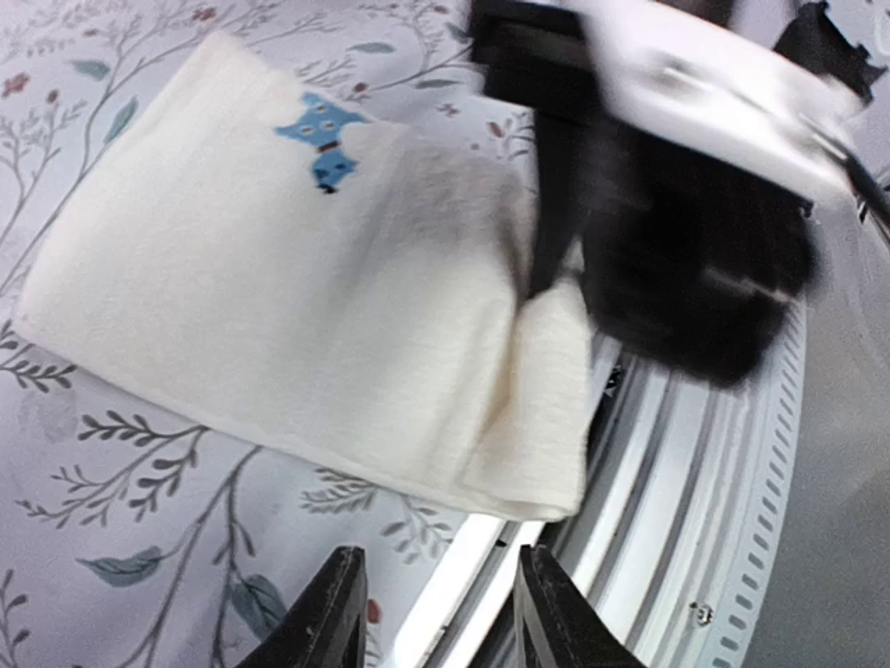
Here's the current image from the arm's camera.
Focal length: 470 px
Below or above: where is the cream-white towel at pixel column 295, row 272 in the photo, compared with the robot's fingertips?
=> above
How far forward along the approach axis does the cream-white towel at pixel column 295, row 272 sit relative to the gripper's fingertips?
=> 9.1 centimeters
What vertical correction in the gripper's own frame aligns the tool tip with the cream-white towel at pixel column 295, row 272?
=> up 3.6 centimeters
